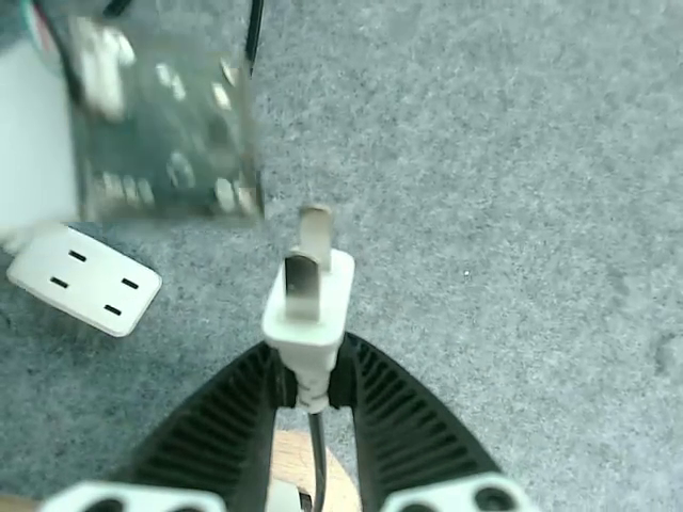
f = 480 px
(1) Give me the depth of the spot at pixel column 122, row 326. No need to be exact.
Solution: Roughly 20 cm
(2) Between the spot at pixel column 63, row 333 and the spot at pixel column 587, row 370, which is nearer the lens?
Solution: The spot at pixel column 63, row 333
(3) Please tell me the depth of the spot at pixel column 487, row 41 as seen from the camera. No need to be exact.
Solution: Roughly 23 cm
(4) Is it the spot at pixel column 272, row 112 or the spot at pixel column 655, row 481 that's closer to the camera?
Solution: The spot at pixel column 272, row 112
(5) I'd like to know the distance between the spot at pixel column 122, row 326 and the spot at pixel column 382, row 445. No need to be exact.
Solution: Roughly 14 cm
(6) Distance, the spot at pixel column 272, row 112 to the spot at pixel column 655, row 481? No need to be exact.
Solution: Roughly 27 cm
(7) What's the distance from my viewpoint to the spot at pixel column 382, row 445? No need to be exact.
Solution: Roughly 9 cm
